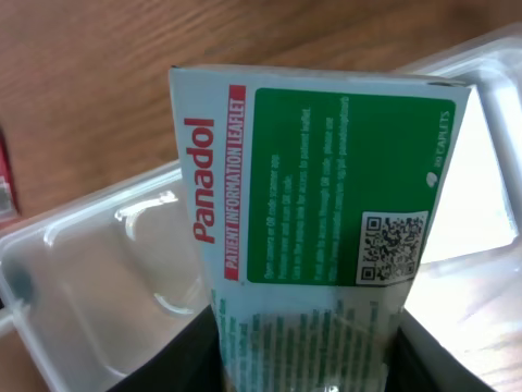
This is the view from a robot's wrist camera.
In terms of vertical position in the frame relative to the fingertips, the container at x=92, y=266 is further up.
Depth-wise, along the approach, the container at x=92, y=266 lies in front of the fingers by 19.3 cm.
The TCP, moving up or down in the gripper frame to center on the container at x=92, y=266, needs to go 12.3 cm down.
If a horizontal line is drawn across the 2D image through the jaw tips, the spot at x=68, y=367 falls below it.
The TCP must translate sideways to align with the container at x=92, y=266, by 19.7 cm left.
